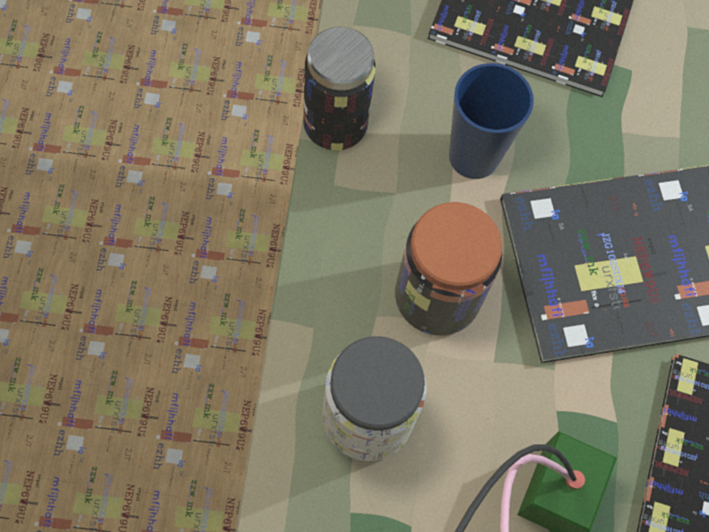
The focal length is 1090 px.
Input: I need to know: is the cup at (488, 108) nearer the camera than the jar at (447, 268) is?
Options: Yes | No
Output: No
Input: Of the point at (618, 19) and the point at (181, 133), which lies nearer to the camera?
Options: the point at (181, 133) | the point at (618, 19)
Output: the point at (618, 19)
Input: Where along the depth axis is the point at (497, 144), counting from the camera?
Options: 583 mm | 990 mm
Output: 990 mm
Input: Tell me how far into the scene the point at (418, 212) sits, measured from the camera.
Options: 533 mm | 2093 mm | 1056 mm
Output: 1056 mm
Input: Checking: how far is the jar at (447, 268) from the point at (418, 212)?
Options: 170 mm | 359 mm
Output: 170 mm
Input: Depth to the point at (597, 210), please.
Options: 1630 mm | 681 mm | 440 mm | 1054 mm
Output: 1054 mm
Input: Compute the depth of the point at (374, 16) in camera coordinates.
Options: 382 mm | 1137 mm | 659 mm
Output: 1137 mm
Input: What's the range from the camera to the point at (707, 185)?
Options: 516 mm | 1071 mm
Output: 1071 mm
